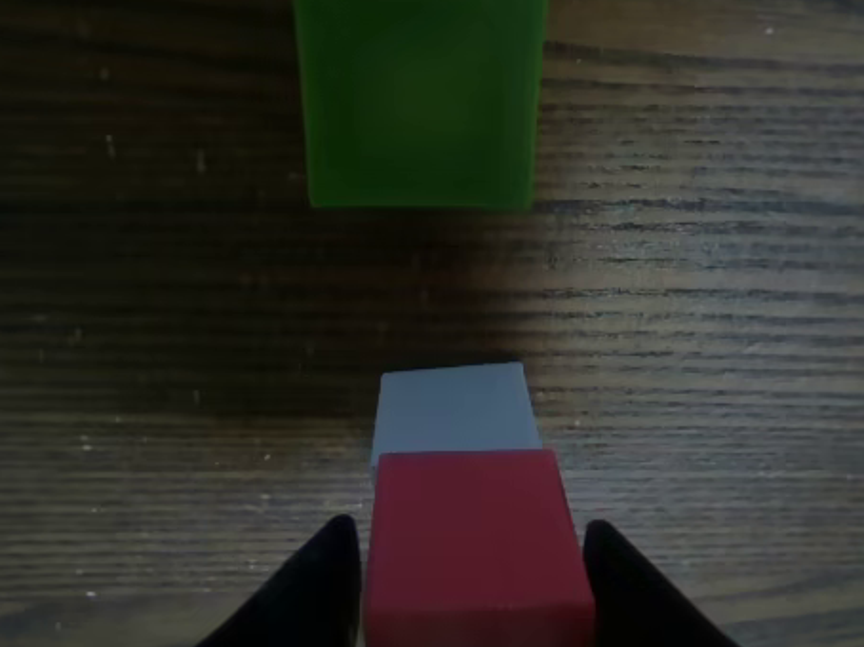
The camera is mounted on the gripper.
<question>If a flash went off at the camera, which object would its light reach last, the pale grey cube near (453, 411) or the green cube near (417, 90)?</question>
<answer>the pale grey cube</answer>
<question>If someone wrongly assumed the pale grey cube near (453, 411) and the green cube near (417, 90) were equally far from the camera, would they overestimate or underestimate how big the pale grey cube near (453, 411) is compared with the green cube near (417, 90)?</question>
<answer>underestimate</answer>
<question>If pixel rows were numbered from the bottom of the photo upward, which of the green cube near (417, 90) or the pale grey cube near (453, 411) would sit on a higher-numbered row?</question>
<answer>the green cube</answer>
